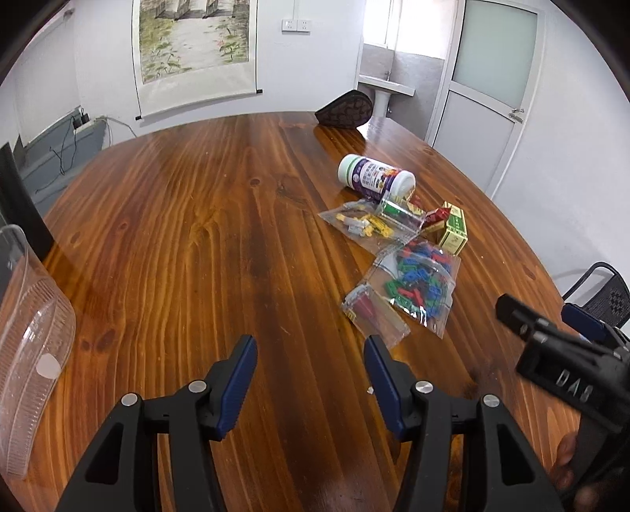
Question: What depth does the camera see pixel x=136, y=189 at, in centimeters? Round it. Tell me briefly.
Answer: Looking through the camera, pixel x=136, y=189 is about 32 cm away.

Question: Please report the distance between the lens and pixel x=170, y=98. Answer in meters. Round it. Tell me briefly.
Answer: Pixel x=170, y=98 has a depth from the camera of 0.98 m.

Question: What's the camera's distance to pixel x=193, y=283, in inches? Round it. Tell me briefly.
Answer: The camera is separated from pixel x=193, y=283 by 8 in.

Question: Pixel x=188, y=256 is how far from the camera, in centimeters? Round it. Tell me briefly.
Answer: Along the camera's viewing axis, pixel x=188, y=256 is 23 cm out.

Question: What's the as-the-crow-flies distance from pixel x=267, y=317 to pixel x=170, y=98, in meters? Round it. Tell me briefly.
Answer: Taking depth into account, pixel x=267, y=317 and pixel x=170, y=98 are 1.56 m apart.

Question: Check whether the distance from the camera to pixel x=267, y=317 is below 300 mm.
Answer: yes

